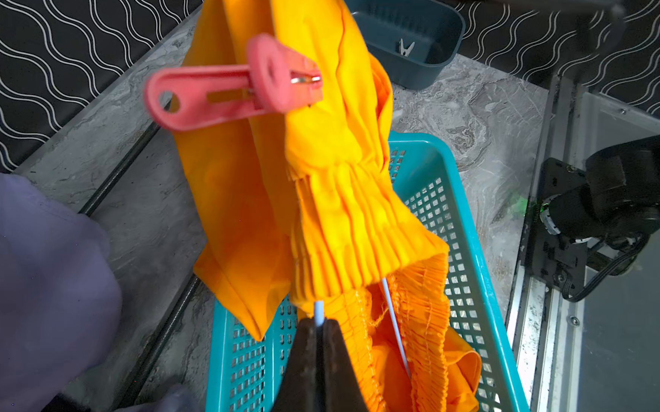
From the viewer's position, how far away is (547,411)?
1.035 feet

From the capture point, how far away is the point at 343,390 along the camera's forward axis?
0.215 ft

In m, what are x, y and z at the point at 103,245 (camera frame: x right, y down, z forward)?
(-0.299, 0.049, 0.326)

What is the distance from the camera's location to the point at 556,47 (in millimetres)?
477

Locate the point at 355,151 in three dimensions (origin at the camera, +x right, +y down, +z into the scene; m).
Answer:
(0.011, -0.022, 0.107)

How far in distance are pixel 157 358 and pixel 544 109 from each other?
2.370ft

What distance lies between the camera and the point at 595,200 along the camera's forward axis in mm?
306

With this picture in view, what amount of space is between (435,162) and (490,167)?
20.6 centimetres

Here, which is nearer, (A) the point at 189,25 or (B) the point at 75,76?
(B) the point at 75,76

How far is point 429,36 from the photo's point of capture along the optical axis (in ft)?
1.65

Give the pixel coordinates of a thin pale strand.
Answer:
[318,309]

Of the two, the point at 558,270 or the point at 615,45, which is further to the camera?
the point at 615,45

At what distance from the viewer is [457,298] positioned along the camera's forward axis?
0.870ft

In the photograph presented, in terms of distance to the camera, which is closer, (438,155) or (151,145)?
(438,155)

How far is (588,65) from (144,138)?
80.5cm

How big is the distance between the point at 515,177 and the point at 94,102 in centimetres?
72.2

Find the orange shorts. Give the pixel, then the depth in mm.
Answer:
[318, 174], 96 mm

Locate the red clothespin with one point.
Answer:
[233, 84]

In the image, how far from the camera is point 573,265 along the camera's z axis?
363 millimetres

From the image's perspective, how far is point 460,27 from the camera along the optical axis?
0.45 meters
